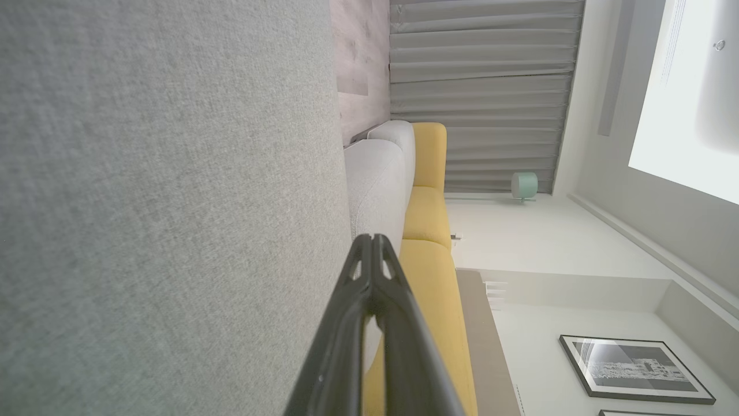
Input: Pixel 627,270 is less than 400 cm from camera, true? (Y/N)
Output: Y
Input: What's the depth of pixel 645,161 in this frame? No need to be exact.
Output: 237 cm
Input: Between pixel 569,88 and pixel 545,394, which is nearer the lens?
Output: Pixel 545,394
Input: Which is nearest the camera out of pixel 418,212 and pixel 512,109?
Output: Pixel 418,212
